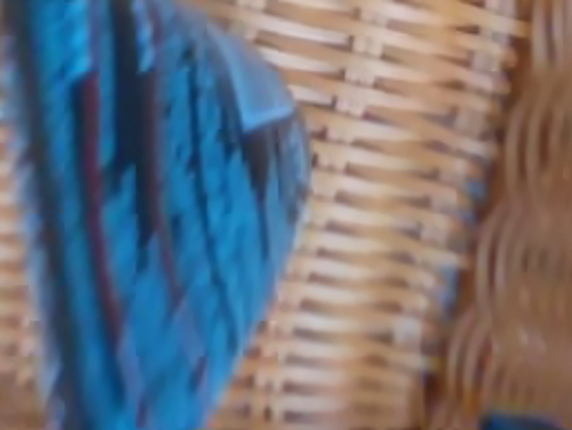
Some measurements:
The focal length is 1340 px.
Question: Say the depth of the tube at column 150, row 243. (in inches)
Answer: 6.4 in

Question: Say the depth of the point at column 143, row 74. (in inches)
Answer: 6.4 in

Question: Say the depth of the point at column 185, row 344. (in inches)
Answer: 6.7 in

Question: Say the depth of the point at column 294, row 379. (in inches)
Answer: 10.6 in

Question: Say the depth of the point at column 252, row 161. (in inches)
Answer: 7.8 in

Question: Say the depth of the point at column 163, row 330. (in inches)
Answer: 6.5 in

